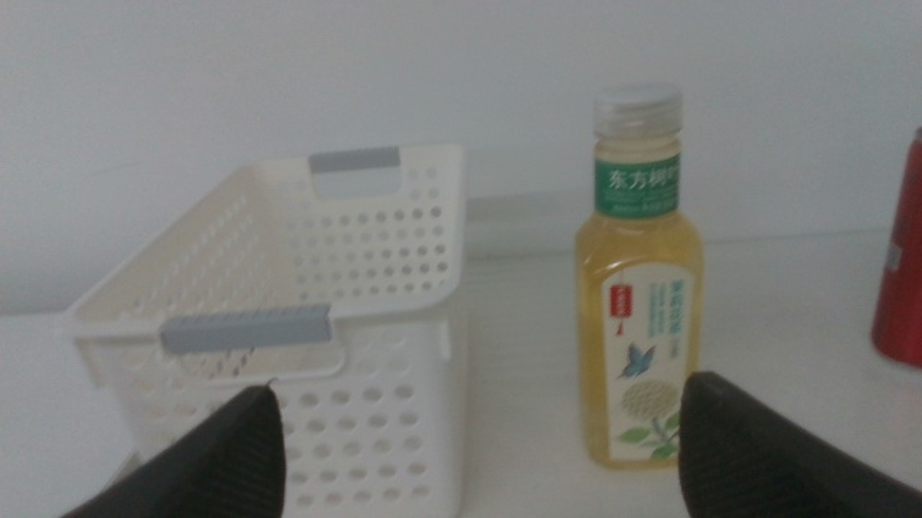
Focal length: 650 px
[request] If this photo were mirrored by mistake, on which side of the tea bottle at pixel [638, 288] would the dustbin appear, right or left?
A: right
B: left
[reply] A: right
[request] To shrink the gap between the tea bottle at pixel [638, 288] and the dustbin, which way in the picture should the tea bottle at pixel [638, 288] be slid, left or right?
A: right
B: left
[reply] B: left
